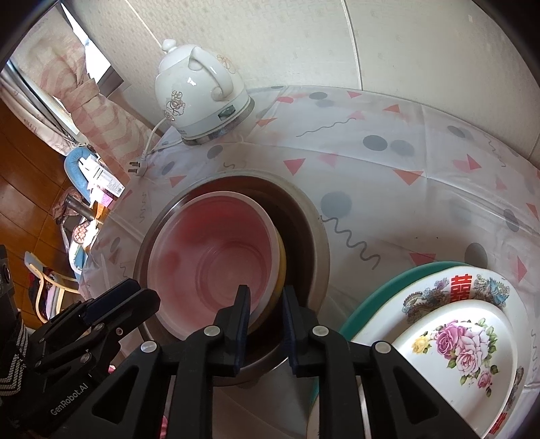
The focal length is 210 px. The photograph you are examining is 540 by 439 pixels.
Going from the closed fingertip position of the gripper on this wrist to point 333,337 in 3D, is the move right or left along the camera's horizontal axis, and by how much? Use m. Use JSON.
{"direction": "right", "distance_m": 0.026}

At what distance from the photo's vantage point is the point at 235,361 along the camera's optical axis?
6.6 centimetres

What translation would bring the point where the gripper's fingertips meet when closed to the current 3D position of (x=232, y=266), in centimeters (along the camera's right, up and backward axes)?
(-3.1, 0.9, -5.6)

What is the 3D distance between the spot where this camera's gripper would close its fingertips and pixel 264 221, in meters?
0.047

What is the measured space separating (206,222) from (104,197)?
0.958 m

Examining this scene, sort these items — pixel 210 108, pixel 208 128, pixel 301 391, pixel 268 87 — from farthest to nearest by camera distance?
pixel 268 87 > pixel 208 128 > pixel 210 108 > pixel 301 391

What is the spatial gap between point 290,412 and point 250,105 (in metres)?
0.427

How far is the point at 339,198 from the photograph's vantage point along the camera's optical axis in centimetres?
19.1

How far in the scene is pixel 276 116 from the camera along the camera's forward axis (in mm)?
285

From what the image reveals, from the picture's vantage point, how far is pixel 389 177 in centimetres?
18.1

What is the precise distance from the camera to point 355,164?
202 mm

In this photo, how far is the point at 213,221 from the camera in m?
0.174

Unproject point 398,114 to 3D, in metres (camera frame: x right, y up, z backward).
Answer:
(0.190, 0.173, -0.213)

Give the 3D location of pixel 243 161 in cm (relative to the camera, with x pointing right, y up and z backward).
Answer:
(-3.0, 9.8, -26.1)

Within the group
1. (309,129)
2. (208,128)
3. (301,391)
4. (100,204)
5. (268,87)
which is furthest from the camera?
(100,204)

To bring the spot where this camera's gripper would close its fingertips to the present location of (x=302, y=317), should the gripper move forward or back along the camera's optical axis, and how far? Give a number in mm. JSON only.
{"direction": "back", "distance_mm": 39}

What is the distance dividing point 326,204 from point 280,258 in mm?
96

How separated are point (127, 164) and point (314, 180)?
1.626 ft

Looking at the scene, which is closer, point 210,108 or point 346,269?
point 346,269

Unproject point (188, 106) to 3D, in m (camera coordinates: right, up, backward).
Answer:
(-0.117, 0.197, -0.257)

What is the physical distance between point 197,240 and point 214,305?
6.0 cm

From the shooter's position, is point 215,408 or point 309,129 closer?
point 215,408

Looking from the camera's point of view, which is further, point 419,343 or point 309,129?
point 309,129

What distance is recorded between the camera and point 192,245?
7.13 inches

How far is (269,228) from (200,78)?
263 mm

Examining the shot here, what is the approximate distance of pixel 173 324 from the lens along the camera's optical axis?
0.442ft

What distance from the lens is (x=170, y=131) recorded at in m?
0.406
